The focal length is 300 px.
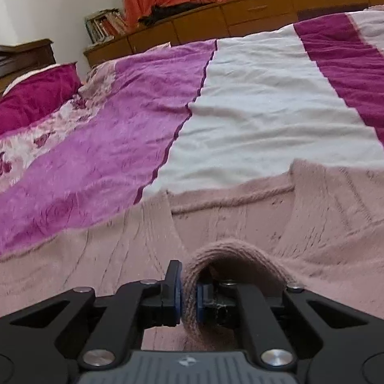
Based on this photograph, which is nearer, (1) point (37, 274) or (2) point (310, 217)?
(2) point (310, 217)

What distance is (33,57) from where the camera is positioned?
5.301 feet

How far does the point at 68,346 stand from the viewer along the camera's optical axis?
6.4 centimetres

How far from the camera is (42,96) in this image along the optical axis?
3.515ft

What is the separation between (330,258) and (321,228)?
0.104 feet

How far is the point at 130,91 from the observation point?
34.30 inches

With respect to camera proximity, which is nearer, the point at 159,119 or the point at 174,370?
the point at 174,370

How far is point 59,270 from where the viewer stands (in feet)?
0.921

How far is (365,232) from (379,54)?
1.940 feet

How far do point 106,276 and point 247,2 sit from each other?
7.297 ft

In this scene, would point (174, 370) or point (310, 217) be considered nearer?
point (174, 370)

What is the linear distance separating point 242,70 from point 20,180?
583 mm

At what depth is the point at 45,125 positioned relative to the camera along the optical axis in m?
1.005

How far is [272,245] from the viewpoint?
0.224 meters

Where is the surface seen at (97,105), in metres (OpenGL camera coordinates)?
(-0.351, 0.322, -1.052)

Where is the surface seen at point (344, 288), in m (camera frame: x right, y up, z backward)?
(0.095, -0.060, -0.163)

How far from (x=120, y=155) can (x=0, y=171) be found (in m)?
0.457

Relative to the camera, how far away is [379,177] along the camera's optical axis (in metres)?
0.232

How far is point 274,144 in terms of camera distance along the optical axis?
361 mm

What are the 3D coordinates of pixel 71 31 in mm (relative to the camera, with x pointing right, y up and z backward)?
(-1002, 1351, -2126)

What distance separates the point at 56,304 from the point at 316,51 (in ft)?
2.644

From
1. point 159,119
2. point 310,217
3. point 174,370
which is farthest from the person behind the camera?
point 159,119

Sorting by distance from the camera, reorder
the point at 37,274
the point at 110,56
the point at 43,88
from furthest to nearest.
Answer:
the point at 110,56, the point at 43,88, the point at 37,274
